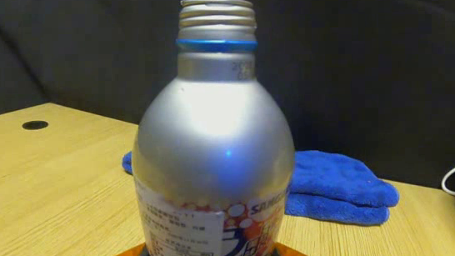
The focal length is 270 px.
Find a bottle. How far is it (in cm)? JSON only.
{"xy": [214, 143], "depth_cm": 7.4}
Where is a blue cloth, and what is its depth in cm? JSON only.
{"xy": [340, 193], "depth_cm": 25.6}
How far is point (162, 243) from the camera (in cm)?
9.0
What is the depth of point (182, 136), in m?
0.075
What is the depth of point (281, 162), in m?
0.082
